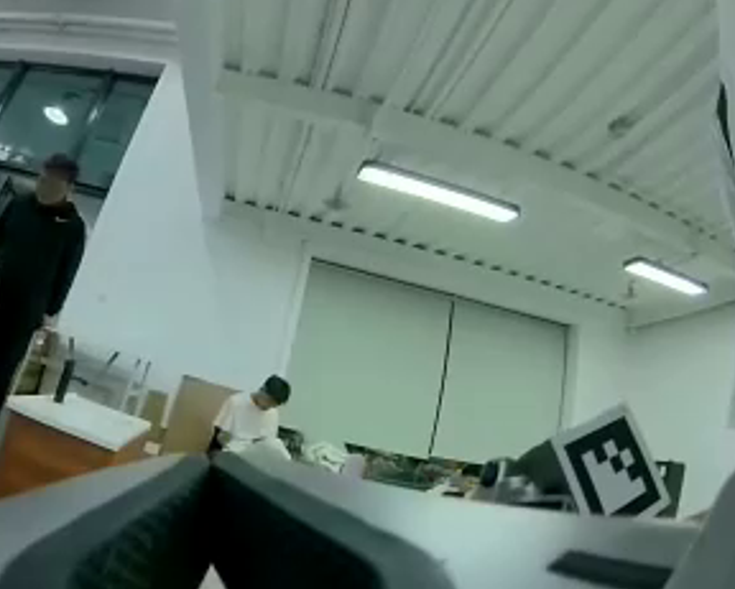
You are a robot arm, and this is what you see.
closer to viewer point <218, 154> vs point <1, 187> = point <218, 154>
point <205, 70> distance to camera (m) = 1.78
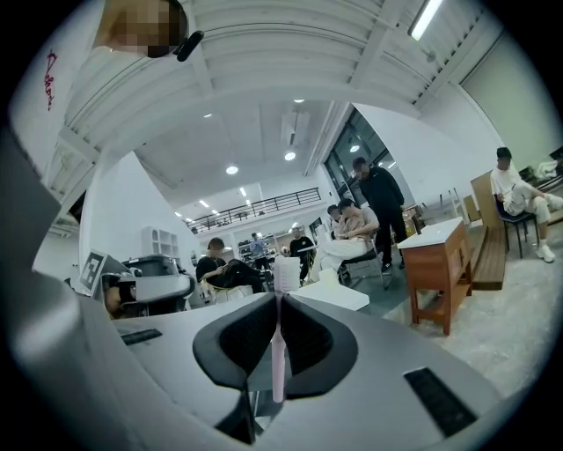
closer to viewer point <283, 150> vs the cup seen at <327, 277> = cup seen at <327, 277>
point <398, 159> distance to camera (m) = 2.42
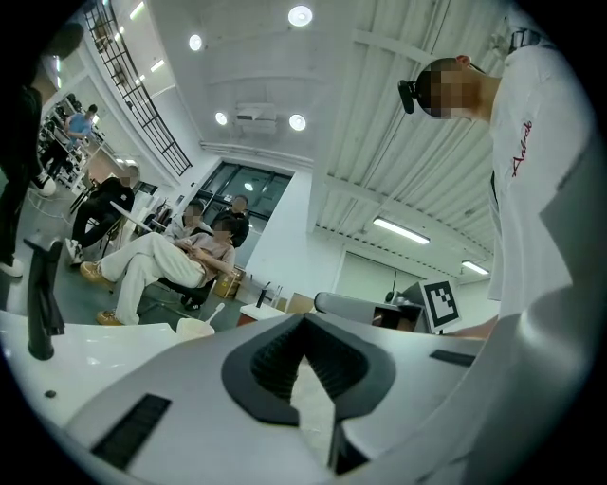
closer to viewer the cup seen at <194, 329> vs point <249, 237> = cup seen at <194, 329>
point <334, 275> distance to camera (m) = 3.53
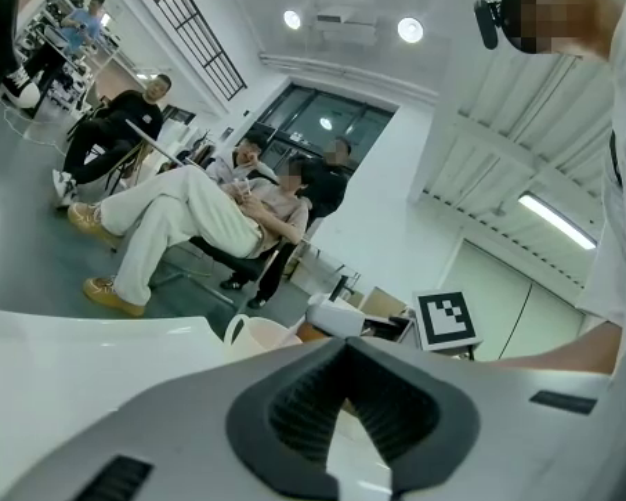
closer to viewer point <394, 234> vs the cup seen at <249, 330> = cup seen at <249, 330>
point <469, 266> distance to camera (m) = 2.98
